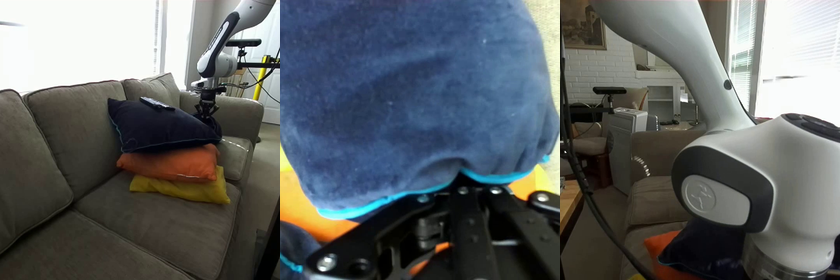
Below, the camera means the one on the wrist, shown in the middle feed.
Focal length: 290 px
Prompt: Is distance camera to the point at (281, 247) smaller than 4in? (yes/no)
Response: no

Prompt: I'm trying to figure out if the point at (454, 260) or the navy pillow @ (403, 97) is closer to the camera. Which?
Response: I'd say the point at (454, 260).

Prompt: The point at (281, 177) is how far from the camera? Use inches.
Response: That's 10.6in.

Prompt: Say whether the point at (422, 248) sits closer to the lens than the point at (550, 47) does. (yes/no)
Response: yes

